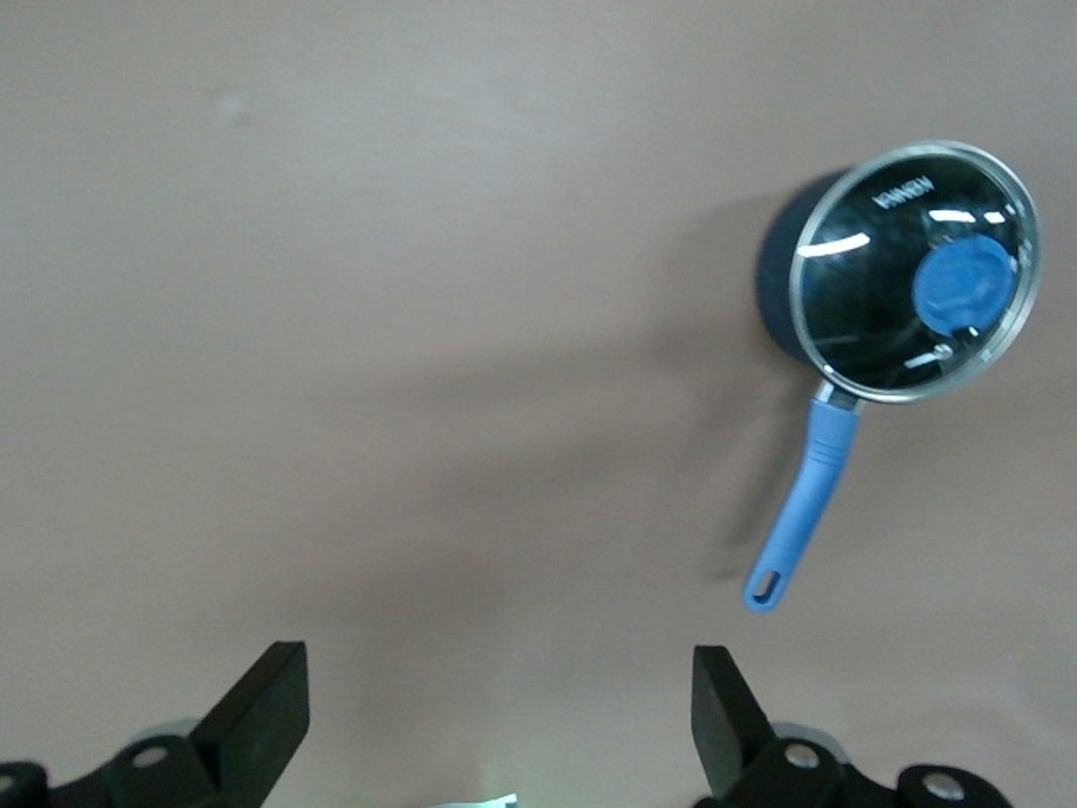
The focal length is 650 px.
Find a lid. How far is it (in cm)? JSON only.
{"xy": [914, 276], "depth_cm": 42.8}
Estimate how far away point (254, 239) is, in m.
0.479
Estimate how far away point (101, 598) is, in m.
0.553
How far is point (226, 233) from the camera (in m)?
0.476
